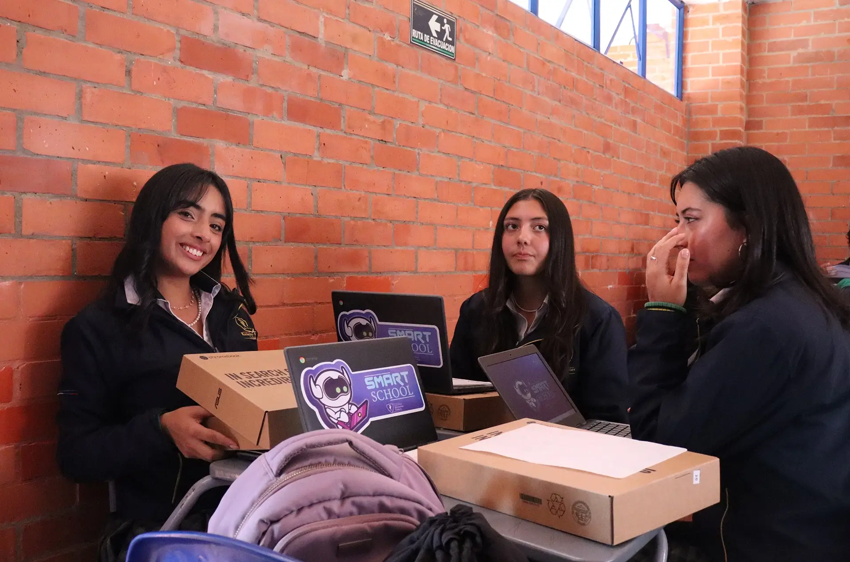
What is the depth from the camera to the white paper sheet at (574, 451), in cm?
118.9
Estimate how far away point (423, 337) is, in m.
1.716
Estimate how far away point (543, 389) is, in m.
1.649
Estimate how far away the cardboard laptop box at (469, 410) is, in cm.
164.2
